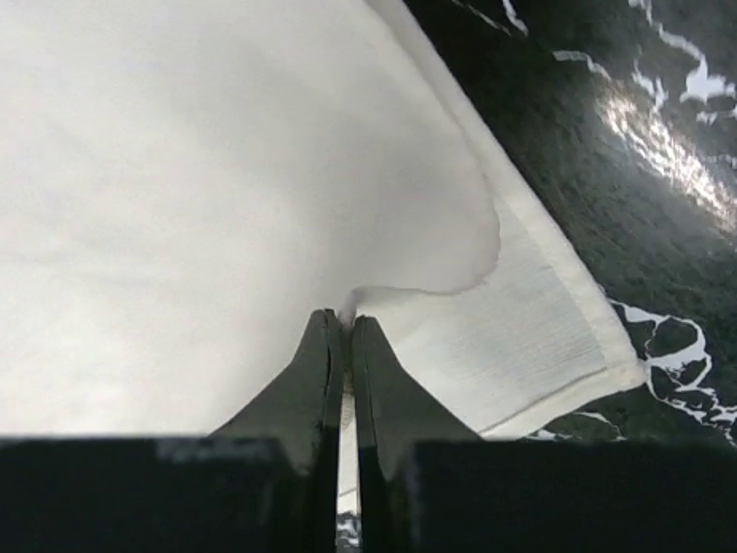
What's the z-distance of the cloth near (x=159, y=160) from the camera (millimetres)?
206 millimetres
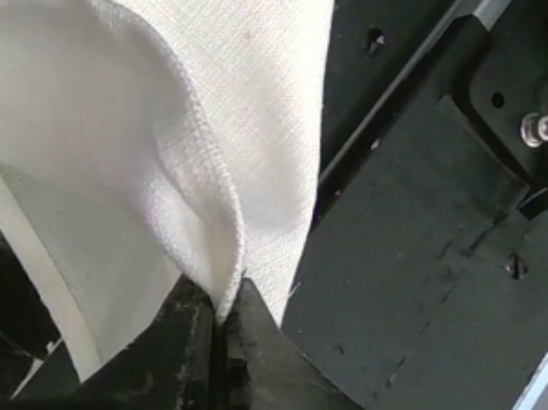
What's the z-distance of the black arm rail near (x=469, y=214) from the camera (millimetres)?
278 millimetres
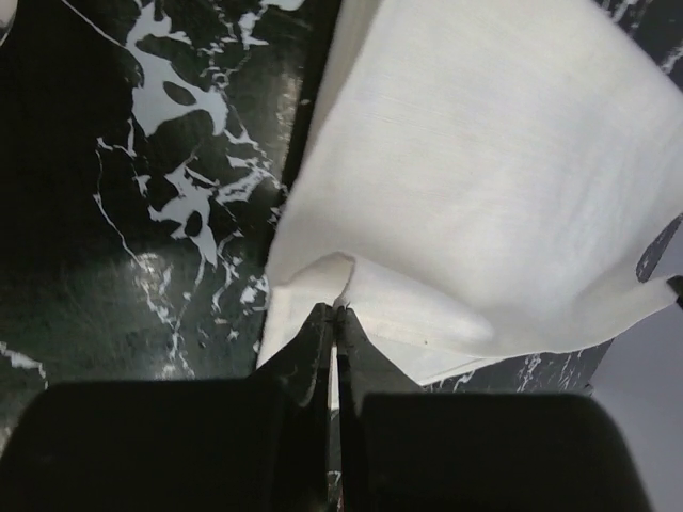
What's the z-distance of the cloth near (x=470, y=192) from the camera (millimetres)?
226 millimetres
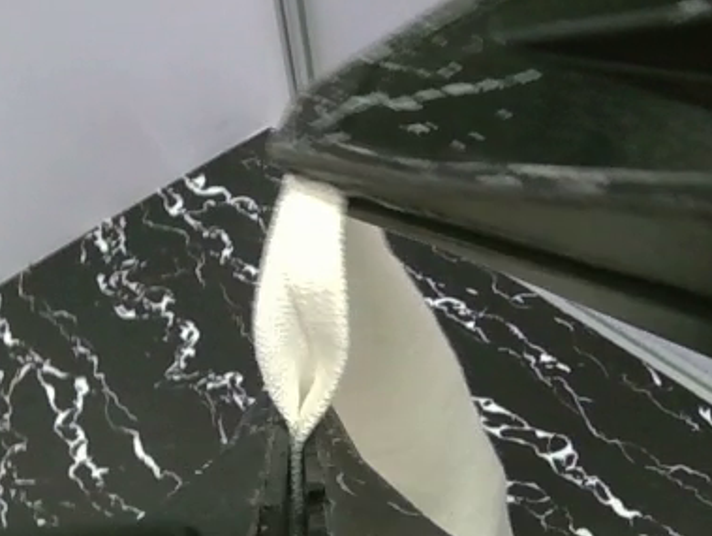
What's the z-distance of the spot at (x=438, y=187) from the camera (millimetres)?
92 millimetres
